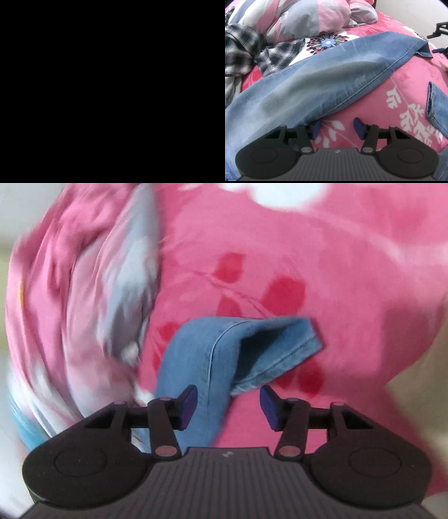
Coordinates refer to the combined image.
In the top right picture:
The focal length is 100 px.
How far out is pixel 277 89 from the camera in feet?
0.515

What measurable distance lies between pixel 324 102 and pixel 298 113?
0.140ft

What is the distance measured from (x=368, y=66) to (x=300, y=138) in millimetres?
168

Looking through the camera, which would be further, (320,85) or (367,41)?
(367,41)

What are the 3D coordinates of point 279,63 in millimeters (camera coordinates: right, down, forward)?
(-158, -91, 247)

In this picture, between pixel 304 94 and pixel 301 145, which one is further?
pixel 304 94

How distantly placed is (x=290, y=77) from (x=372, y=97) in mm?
151

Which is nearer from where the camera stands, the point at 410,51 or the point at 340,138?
the point at 340,138

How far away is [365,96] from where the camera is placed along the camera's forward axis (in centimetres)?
18.6

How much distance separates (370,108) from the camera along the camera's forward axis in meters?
0.174

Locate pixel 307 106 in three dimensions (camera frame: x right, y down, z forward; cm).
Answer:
(-4.3, 1.6, 14.9)

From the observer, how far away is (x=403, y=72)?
0.222 metres

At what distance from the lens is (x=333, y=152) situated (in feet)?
0.198

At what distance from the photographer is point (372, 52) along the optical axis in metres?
0.216

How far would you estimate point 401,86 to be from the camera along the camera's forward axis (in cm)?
19.9

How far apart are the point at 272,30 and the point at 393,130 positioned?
0.403m

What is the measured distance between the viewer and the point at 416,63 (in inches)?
9.63
